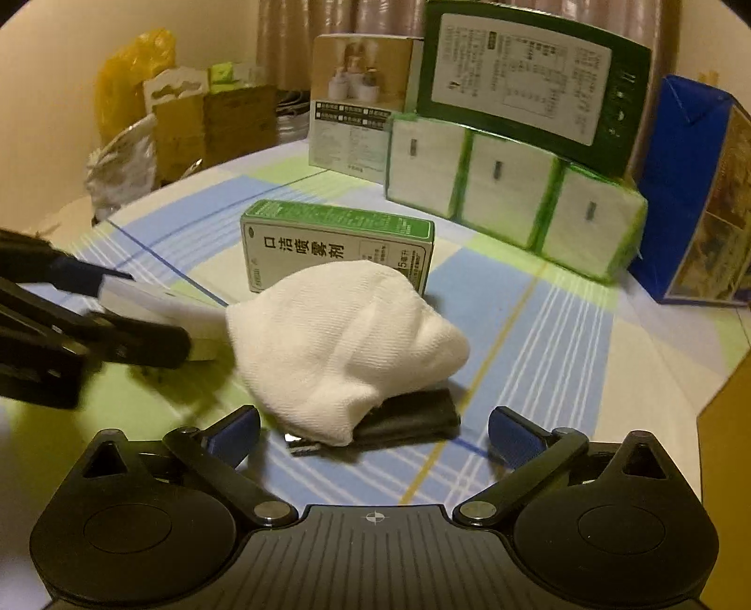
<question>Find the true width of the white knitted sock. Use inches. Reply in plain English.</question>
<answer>That'd be about 3.2 in.</answer>
